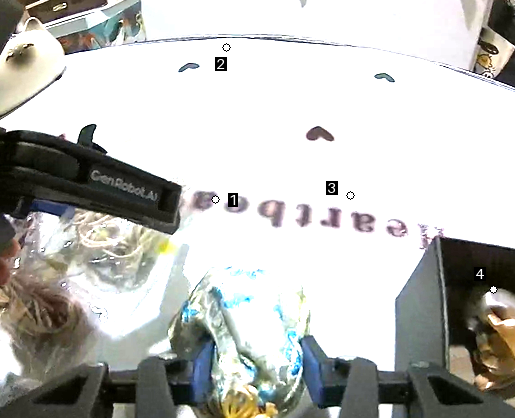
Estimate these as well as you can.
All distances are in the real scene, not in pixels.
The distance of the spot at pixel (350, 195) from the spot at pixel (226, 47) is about 333 millimetres.
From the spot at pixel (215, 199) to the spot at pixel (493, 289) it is 206 millimetres.
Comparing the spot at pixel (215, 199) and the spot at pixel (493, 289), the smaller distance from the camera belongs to the spot at pixel (493, 289).
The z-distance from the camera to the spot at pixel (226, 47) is 464 millimetres.
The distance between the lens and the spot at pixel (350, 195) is 258 millimetres.
